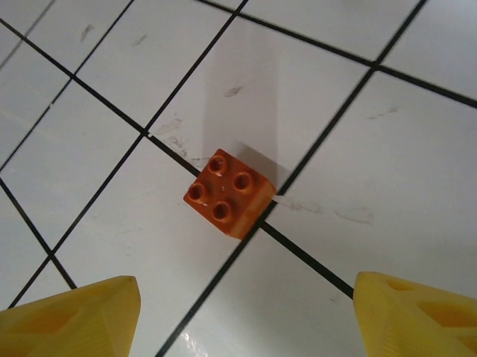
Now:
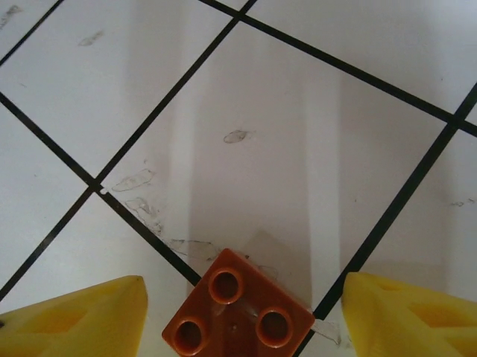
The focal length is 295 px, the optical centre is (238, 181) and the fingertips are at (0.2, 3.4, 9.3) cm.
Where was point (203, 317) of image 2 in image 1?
[204, 183]
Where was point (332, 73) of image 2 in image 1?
[296, 43]
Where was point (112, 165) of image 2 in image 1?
[155, 118]
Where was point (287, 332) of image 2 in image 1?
[248, 183]
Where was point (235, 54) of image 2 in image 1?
[233, 38]
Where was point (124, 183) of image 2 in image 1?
[162, 129]
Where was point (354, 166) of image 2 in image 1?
[307, 101]
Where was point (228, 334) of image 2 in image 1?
[218, 190]
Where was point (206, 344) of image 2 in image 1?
[206, 195]
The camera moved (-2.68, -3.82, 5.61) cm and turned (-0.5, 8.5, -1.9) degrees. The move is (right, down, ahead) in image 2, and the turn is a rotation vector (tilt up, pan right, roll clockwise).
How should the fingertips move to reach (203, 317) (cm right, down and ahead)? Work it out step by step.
In image 1: (204, 183)
Lens distortion: small
Corrected for the turn = (204, 183) rotated by (0.5, -8.5, 1.9) degrees = (159, 179)
Shift in y = 179 - 317 = -138 px
Pixels from centre = 179 - 181 = -2 px
Depth = (focal length × move down - pixels from centre × move ahead) / shift = (295 × (-3.82) - (-2) × 5.61) / (-138) = (-1126.9 - (-11.22)) / (-138) = -1115.68 / (-138) = 8.1 cm
Right of the camera = (x - centre x) × depth / focal length = (203 - 238) × 8.1 / 295 = -1.0 cm
Down from the camera = (y - centre y) × depth / focal length = (317 - 181) × 8.1 / 295 = 3.7 cm
From the fingertips = (right, down, depth) - fingertips = (-1.0, 3.7, 8.1) - (0.2, 3.4, 9.3) = (-1.2, 0.3, -1.2) cm
Between the fingers? yes
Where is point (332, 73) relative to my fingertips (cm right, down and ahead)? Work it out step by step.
In image 1: (296, 43)
Lens distortion: small
Corrected for the turn = (296, 43) rotated by (0.5, -8.5, 1.9) degrees = (256, 44)
Shift in x = 256 - 332 = -76 px
Pixels from centre = 256 - 238 = 18 px
Depth = (focal length × move right - pixels from centre × move ahead) / shift = (295 × (-2.68) - 18 × 5.61) / (-76) = (-790.6 - 100.98) / (-76) = -891.58 / (-76) = 11.7 cm
Right of the camera = (x - centre x) × depth / focal length = (332 - 238) × 11.7 / 295 = 3.7 cm
Down from the camera = (y - centre y) × depth / focal length = (73 - 181) × 11.7 / 295 = -4.3 cm
From the fingertips = (right, down, depth) - fingertips = (3.7, -4.3, 11.7) - (0.2, 3.4, 9.3) = (3.5, -7.7, 2.4) cm
Between the fingers? no
